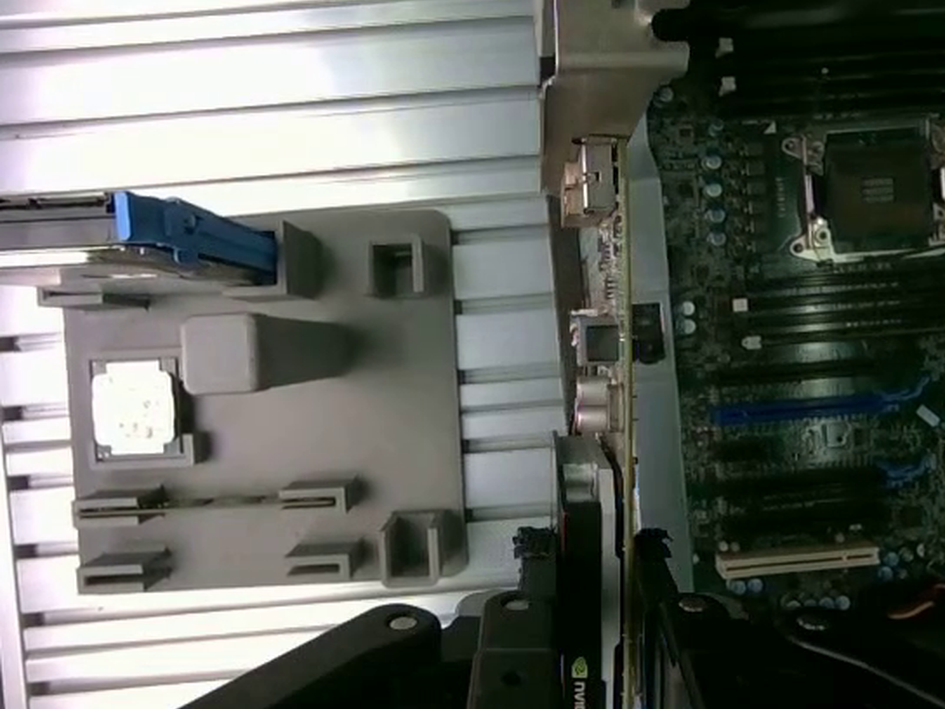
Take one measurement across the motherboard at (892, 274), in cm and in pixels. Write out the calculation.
Actual size ≈ 29.9 cm
Edge pixels: (876, 43), (915, 582)
Size in the image = √((915 - 876)² + (582 - 43)²) = 540 px
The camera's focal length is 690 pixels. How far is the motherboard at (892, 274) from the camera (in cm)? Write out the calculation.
Distance = focal length × actual size / size in the image = 690 × 29.9 / 540 = 38.2 cm
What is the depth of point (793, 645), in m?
0.097
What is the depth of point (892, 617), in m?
0.358
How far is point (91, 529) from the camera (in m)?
0.381
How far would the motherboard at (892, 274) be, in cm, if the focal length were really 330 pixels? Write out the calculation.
Distance = focal length × actual size / size in the image = 330 × 29.9 / 540 = 18.3 cm
